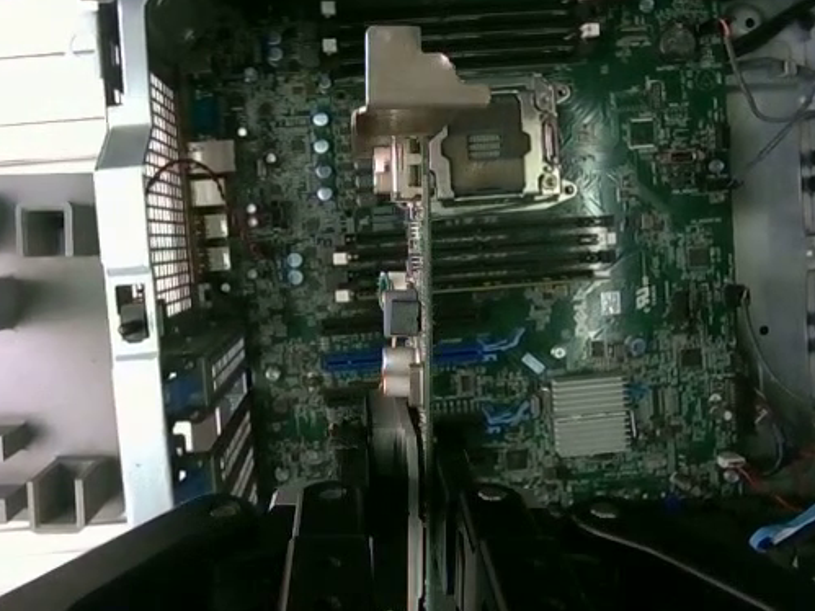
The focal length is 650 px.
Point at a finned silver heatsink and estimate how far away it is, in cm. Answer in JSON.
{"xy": [593, 417], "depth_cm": 36.5}
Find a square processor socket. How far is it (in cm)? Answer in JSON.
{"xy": [495, 154], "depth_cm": 36.1}
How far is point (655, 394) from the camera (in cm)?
37.1
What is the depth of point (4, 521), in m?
0.359
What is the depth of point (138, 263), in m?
0.216
